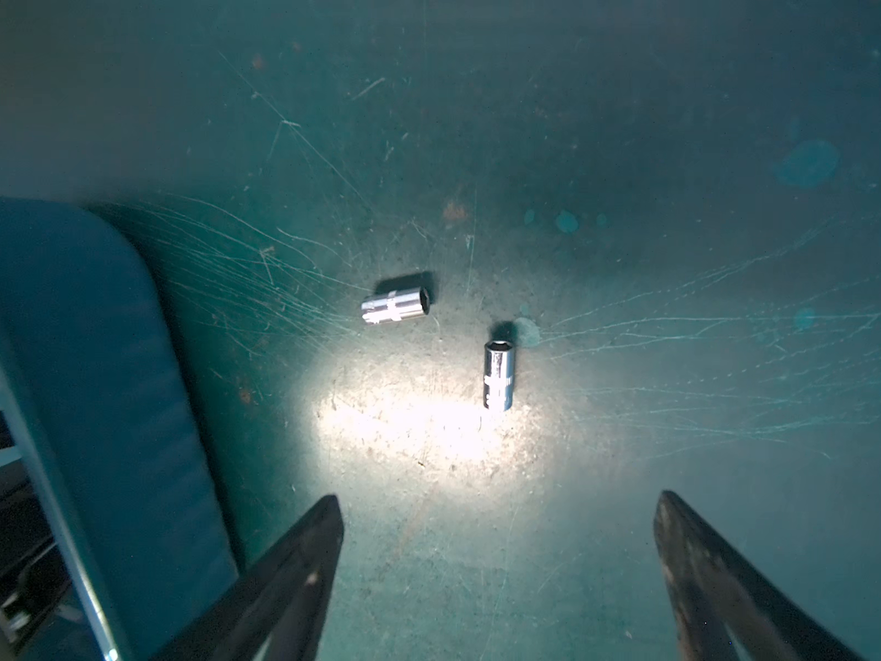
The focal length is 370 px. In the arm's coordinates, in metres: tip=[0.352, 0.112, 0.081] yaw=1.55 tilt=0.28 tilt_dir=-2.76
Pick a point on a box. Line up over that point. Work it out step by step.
Box: pixel (105, 372)
Going straight down, the gripper lands at: (508, 412)
Offset right in the picture ≈ -0.151 m
Offset up in the picture ≈ 0.022 m
Picture right, in the arm's axes = (cos(yaw), sin(yaw)) = (cos(1.55), sin(1.55)) = (0.021, 1.000)
Picture up, in the arm's axes = (-sin(yaw), cos(yaw)) = (-1.000, 0.021)
Move = offset right · picture right + offset up · picture up = -0.151 · (0.021, 1.000) + 0.022 · (-1.000, 0.021) = (-0.025, -0.151) m
New position = tip + move = (0.352, 0.112) + (-0.025, -0.151) = (0.327, -0.039) m
Length of the move = √((-0.025)² + (-0.151)²) = 0.153 m
Lined up already (within 0.02 m)? 0.153 ≥ 0.02, so no
